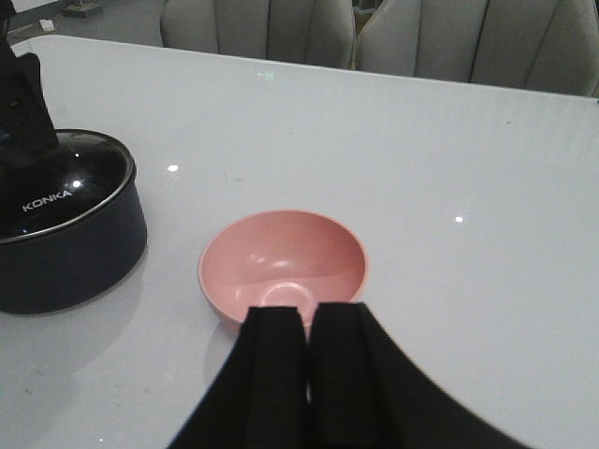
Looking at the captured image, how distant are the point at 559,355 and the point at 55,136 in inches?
17.21

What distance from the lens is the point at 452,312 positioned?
0.394 metres

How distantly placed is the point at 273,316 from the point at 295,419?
0.032m

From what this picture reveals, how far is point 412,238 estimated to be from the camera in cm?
47.3

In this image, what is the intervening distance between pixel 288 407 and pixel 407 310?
1.110 feet

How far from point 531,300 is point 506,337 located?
52mm

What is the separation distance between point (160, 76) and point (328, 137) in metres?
0.375

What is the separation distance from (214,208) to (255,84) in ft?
1.184

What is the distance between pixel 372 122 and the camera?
68.5 cm

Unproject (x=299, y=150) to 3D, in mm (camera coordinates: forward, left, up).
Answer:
(622, -4, 86)

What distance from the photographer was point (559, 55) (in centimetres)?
90.8

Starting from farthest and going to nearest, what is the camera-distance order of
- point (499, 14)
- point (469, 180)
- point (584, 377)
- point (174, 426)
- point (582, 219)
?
1. point (499, 14)
2. point (469, 180)
3. point (582, 219)
4. point (584, 377)
5. point (174, 426)

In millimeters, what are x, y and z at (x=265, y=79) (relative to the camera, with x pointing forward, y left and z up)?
(821, 57, 237)

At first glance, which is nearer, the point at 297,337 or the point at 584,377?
the point at 297,337

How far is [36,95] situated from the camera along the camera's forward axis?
35.1cm

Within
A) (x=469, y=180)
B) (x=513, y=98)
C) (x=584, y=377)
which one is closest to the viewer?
(x=584, y=377)

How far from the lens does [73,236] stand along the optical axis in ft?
1.178

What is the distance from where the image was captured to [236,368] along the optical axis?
86mm

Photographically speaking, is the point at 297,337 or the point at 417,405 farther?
the point at 297,337

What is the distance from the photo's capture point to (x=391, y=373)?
8.2cm

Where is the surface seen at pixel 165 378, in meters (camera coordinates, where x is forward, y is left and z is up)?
(0.347, 0.099, -0.123)

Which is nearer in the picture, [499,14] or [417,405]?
[417,405]

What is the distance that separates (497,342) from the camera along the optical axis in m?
0.370
